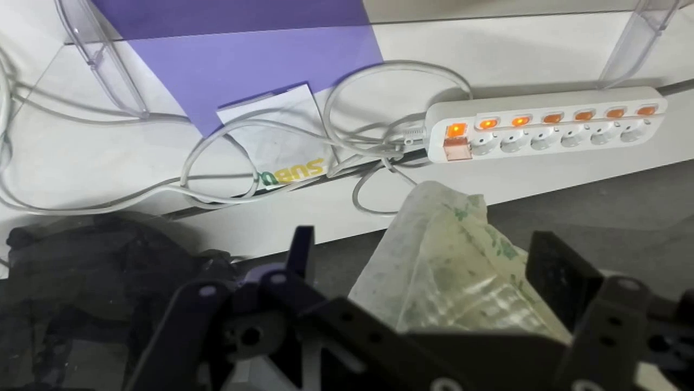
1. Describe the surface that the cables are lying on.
The cables lie on a white surface with a purple area on part of it.
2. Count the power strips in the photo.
One power strip.
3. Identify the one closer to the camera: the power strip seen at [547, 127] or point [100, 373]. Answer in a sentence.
Checking the power strip seen at [547, 127] against point [100, 373], the one with less depth is the power strip seen at [547, 127].
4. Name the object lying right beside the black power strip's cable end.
The power strip is white, not black; white cables lie beside it.
